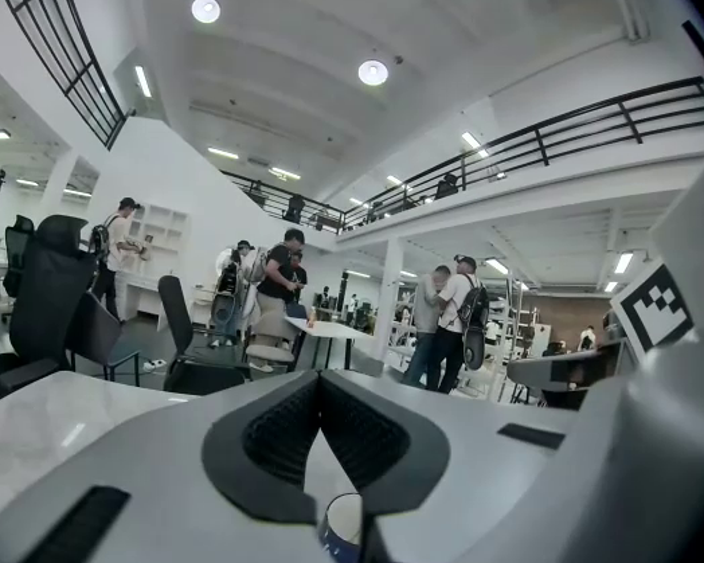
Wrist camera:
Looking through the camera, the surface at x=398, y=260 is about 3.71 meters away.
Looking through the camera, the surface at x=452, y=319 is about 2.05 meters away.
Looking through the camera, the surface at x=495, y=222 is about 2.31 meters away.
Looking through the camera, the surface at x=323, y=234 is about 5.38 meters away.
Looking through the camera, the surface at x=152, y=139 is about 2.00 meters away.
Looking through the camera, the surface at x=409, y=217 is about 3.32 meters away.
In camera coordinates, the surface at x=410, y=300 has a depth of 3.38 meters.
